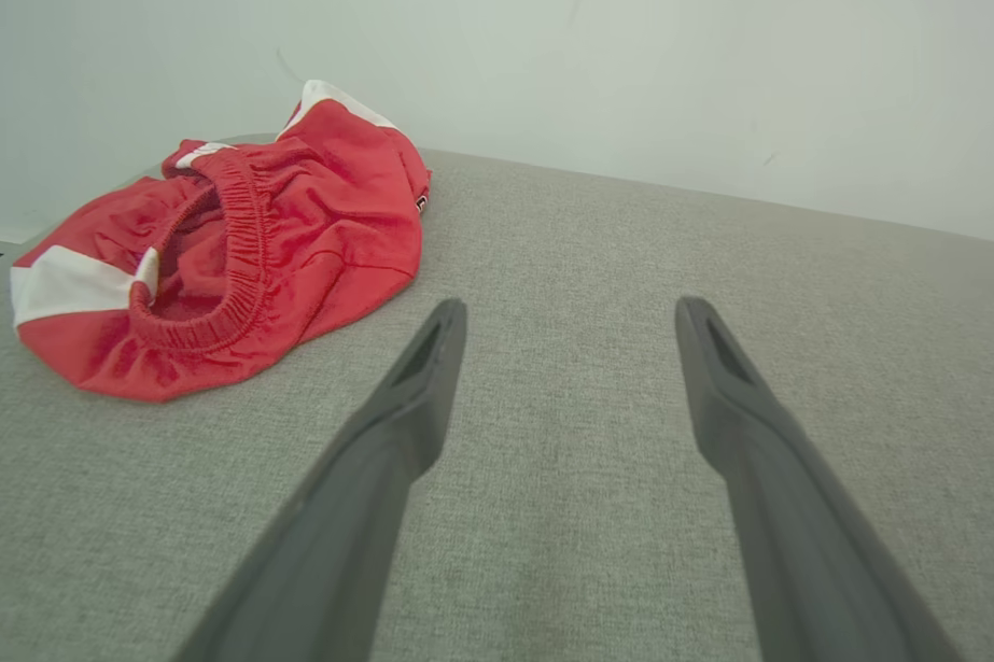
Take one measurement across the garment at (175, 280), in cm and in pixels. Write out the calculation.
Physical size ~ 23.1 cm
Edge pixels: (37, 354), (417, 152)
Apparent size = sqrt((417 - 37)**2 + (354 - 152)**2) = 430 px
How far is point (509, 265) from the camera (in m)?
0.307
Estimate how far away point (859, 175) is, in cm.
64.7
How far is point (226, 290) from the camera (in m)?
0.234
